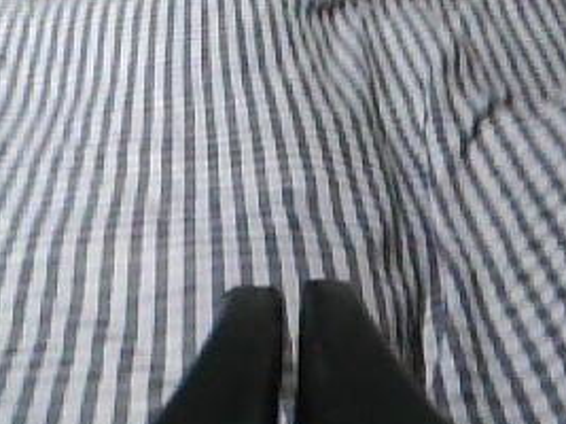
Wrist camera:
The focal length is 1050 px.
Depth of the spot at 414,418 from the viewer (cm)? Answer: 9.0 centimeters.
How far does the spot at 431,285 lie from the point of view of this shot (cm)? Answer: 86.8 centimeters.
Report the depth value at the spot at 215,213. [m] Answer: 0.881 meters.
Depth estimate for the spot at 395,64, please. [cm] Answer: 123.8 centimeters.
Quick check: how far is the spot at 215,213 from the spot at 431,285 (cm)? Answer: 18.7 centimeters.
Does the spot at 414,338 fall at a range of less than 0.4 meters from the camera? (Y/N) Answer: N.
